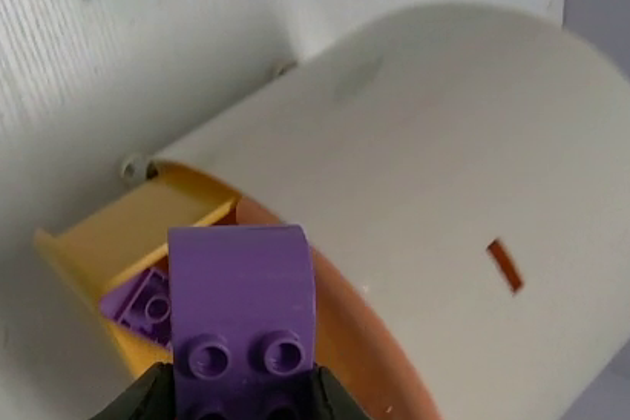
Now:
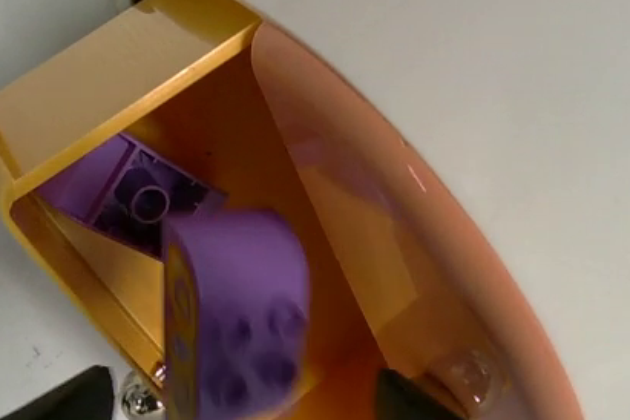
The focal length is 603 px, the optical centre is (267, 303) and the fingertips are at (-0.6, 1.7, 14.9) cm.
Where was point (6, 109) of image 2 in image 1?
[75, 243]
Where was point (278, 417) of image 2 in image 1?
out of view
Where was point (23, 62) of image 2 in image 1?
[46, 214]
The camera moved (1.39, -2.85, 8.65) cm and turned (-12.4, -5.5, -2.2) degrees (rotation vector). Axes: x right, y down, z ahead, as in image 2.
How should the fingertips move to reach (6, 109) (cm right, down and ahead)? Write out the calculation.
In image 1: (75, 243)
Lens distortion: small
Corrected for the turn = (75, 243) rotated by (12.4, 5.5, 2.2) degrees = (135, 103)
Shift in x = 135 - 6 = 129 px
Pixels from centre = 135 - 267 = -132 px
Depth = (focal length × move right - pixels from centre × move ahead) / shift = (603 × 1.39 - (-132) × 8.65) / 129 = (838.17 - (-1141.8)) / 129 = 1979.97 / 129 = 15.3 cm
Right of the camera = (x - centre x) × depth / focal length = (6 - 267) × 15.3 / 603 = -6.6 cm
Down from the camera = (y - centre y) × depth / focal length = (109 - 303) × 15.3 / 603 = -4.9 cm
From the fingertips = (right, down, depth) - fingertips = (-6.6, -4.9, 15.3) - (-0.6, 1.7, 14.9) = (-6.0, -6.6, 0.4) cm
Is that point where the fingertips would close? no
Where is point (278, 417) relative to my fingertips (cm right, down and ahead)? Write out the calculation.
In image 1: out of view, so can't triangulate
Depth ≈ 32.1 cm
Right of the camera = (x - centre x) × depth / focal length = (278 - 267) × 32.1 / 603 = 0.6 cm
Down from the camera = (y - centre y) × depth / focal length = (417 - 303) × 32.1 / 603 = 6.1 cm
From the fingertips = (right, down, depth) - fingertips = (0.6, 6.1, 32.1) - (-0.6, 1.7, 14.9) = (1.2, 4.4, 17.2) cm
Is that point where the fingertips would close? no
